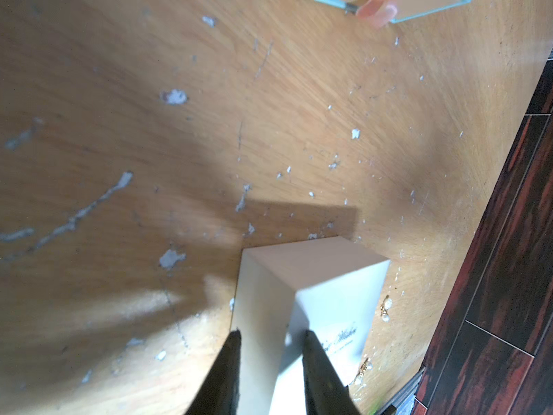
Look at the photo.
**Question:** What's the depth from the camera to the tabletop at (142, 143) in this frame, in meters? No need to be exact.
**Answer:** Roughly 0.07 m.

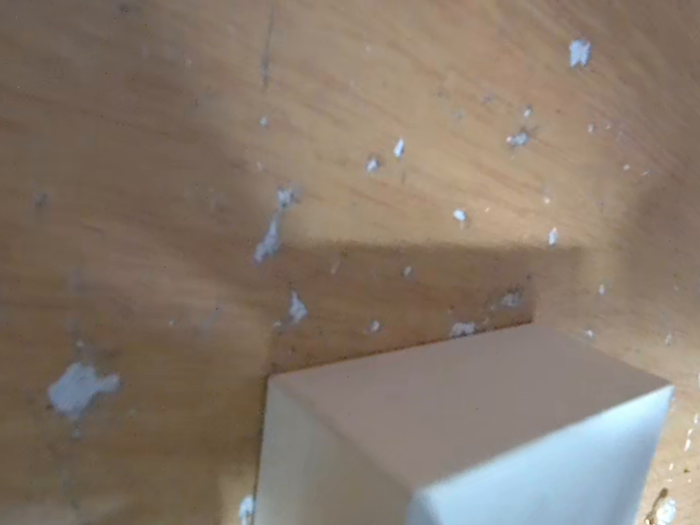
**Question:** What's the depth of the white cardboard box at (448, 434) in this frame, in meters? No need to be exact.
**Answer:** Roughly 0.10 m.

